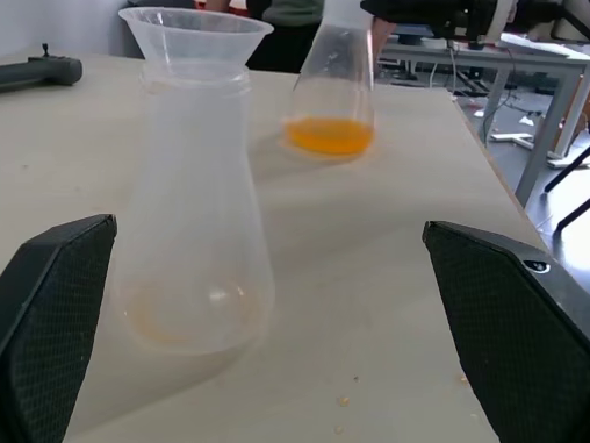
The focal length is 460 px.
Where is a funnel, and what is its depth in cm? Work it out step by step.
Position in the image: (164, 30)
Endpoints: (134, 34), (259, 42)
Size in pixels = sqrt((259 - 134)^2 + (42 - 34)^2) = 125 px
Physical size ≈ 4.5 cm
Distance = focal length * physical size / size in pixels = 460 * 4.5 / 125 = 16.6 cm
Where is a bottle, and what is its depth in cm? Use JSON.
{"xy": [329, 121], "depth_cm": 43.2}
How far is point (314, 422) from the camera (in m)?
0.186
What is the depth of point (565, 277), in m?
0.071
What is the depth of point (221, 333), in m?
0.228
